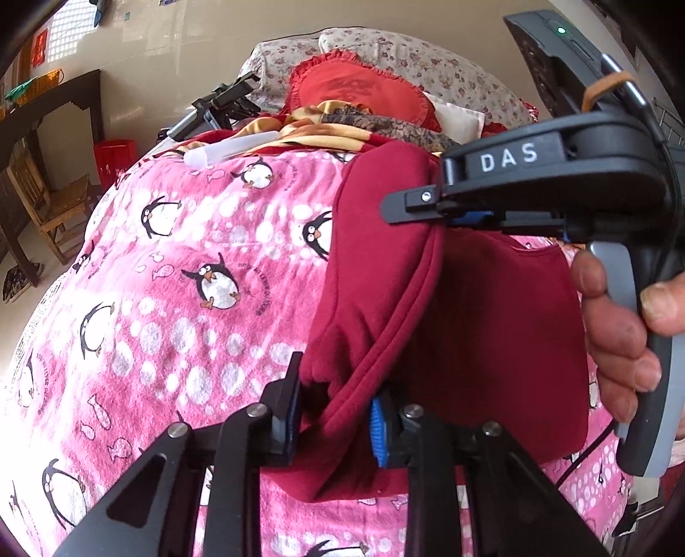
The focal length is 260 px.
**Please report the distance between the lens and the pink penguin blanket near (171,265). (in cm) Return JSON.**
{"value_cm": 19}

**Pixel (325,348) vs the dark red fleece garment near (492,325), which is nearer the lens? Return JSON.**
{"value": "pixel (325,348)"}

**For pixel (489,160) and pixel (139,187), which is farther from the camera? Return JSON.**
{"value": "pixel (139,187)"}

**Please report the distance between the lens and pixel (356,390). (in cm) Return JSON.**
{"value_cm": 9}

